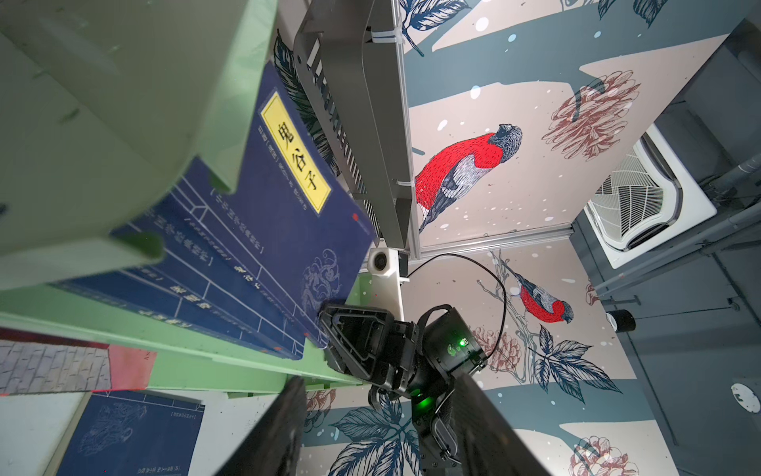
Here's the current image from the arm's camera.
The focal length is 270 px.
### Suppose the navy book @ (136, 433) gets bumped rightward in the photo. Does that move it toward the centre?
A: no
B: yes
B

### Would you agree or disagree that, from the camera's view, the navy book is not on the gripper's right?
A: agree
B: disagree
A

